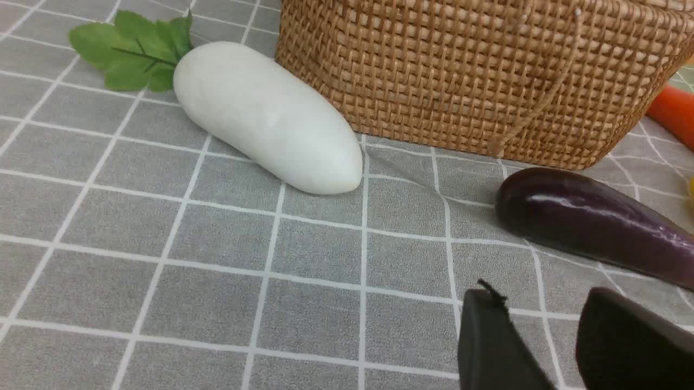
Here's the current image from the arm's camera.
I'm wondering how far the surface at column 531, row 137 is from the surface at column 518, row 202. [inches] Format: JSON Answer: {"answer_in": 3.1}
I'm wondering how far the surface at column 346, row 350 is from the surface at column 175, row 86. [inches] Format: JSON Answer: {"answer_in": 7.2}
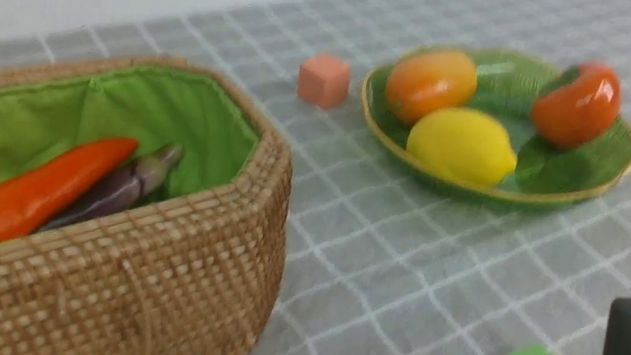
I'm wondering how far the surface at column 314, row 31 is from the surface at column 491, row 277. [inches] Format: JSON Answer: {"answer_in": 16.5}
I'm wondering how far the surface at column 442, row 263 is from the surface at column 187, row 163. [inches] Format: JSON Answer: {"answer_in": 7.7}
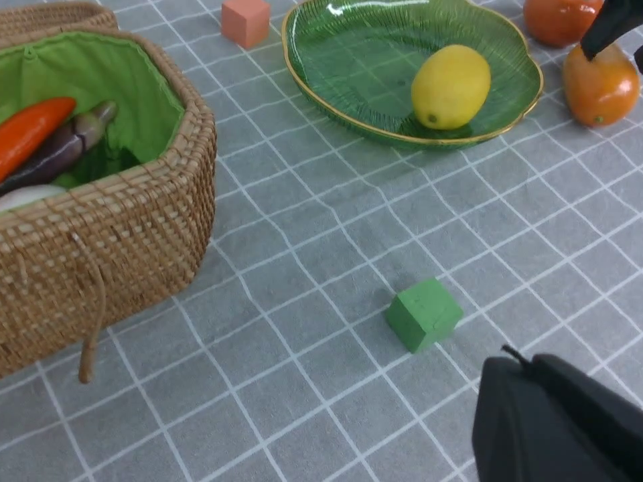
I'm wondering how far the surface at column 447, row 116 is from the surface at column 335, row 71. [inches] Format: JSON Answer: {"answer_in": 5.3}
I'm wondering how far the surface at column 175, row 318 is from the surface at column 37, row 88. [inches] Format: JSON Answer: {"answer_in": 7.4}
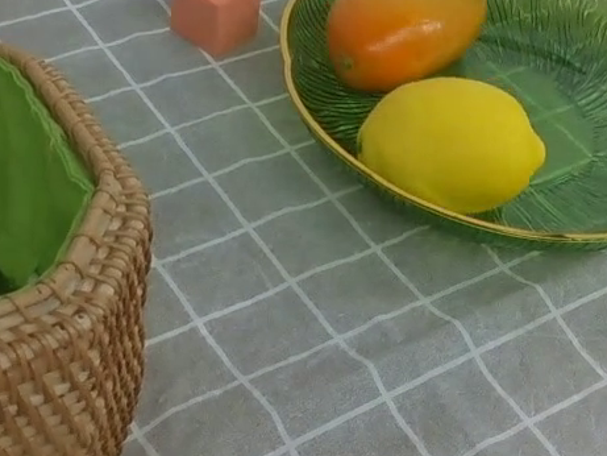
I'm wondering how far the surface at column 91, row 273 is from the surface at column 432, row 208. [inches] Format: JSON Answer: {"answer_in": 8.0}
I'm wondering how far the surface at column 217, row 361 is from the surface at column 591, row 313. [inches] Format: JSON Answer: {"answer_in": 7.1}
